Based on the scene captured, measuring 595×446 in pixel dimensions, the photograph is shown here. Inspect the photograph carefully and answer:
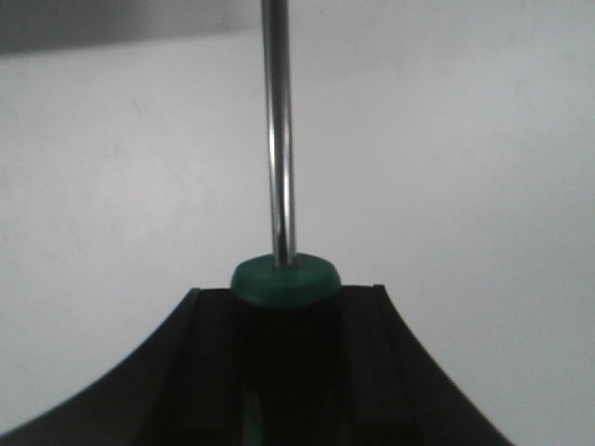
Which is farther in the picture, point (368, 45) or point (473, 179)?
point (368, 45)

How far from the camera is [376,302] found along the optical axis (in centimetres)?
9.7

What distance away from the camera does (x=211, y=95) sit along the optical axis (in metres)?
0.407

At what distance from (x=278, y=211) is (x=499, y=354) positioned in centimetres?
28.7

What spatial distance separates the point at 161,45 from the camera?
0.425 meters

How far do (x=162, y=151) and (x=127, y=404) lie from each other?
1.125 feet

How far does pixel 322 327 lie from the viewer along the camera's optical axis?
3.70 inches

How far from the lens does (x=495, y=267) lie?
349 mm

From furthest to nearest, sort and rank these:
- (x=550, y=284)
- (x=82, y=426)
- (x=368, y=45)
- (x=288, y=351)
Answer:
(x=368, y=45) → (x=550, y=284) → (x=288, y=351) → (x=82, y=426)

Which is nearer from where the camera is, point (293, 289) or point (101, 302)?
point (293, 289)

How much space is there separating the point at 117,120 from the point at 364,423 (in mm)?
386

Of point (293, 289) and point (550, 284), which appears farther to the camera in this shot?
point (550, 284)

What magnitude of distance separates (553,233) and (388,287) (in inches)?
5.33

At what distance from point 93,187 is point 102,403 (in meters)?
0.344

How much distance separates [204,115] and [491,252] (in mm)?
259

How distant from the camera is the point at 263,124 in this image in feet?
1.306

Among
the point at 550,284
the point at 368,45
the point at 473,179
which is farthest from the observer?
the point at 368,45

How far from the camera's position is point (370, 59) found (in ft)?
1.359

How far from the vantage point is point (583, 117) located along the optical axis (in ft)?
1.276

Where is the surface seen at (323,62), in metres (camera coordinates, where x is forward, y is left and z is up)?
(0.415, -0.034, 0.126)

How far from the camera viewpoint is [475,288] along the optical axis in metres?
0.345

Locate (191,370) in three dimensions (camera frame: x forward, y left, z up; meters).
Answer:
(0.078, 0.016, -0.029)

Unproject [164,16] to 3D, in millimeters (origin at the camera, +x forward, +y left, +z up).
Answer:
(435, 115, 175)
